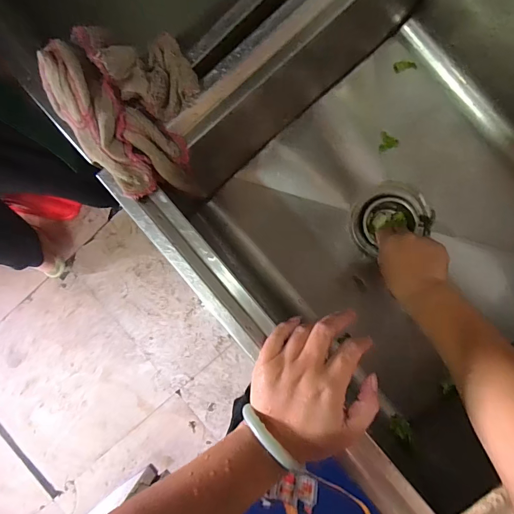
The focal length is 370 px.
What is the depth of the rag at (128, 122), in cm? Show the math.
Endpoints: (127, 44), (127, 196)
Actual span ≈ 14.9 cm
Apparent span = 196 - 44 = 152 px
Depth = focal length * actual span / apparent span = 370 * 14.9 / 152 = 36.3 cm
